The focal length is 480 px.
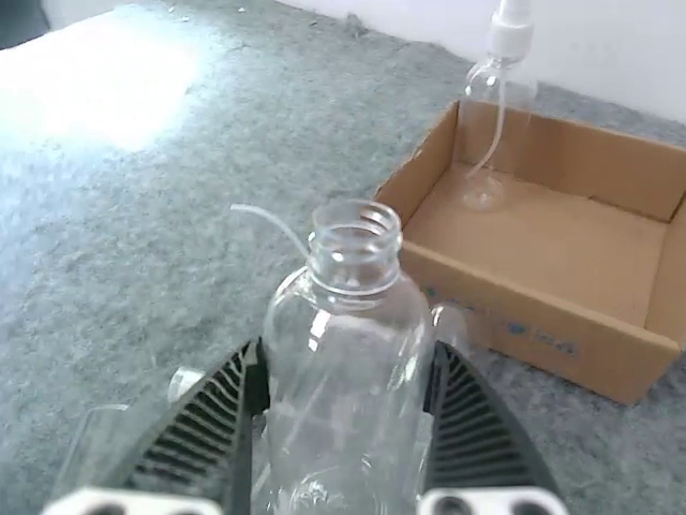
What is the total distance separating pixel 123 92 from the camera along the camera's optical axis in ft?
1.678

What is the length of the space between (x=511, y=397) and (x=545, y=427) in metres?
0.023

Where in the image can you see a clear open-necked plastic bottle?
(343, 322)

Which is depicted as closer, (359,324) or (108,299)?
(359,324)

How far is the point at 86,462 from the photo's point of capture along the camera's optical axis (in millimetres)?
255

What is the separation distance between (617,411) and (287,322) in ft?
0.757

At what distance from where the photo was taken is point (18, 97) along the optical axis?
51.2 centimetres

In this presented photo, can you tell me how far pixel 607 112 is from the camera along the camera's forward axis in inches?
19.92

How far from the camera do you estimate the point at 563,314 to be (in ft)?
0.825

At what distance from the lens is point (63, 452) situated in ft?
0.850

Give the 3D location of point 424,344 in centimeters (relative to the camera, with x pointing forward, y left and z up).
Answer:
(12.7, -1.9, -2.3)

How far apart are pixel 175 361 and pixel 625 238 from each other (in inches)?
12.89

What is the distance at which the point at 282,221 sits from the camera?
0.386m

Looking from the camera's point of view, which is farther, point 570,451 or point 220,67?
point 220,67

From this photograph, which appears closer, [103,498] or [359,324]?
[103,498]

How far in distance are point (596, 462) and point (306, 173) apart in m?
0.301

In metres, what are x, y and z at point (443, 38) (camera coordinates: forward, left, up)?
(0.580, -0.108, 0.263)

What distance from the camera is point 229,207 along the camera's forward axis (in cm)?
39.5
